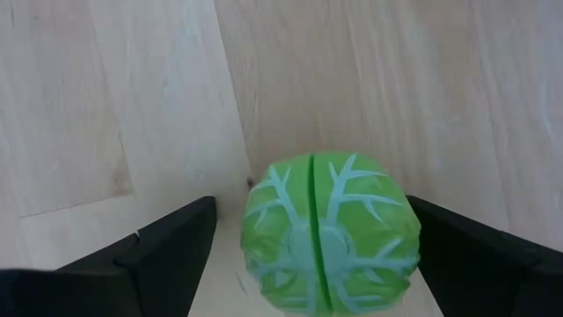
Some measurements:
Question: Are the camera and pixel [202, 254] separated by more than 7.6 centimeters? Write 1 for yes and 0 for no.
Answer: 1

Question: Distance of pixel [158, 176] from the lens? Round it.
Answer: roughly 10 centimeters

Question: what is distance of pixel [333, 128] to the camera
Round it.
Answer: roughly 10 centimeters

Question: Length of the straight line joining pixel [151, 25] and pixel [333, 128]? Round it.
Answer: roughly 8 centimeters

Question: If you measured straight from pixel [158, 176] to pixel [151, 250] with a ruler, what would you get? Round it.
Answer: roughly 4 centimeters

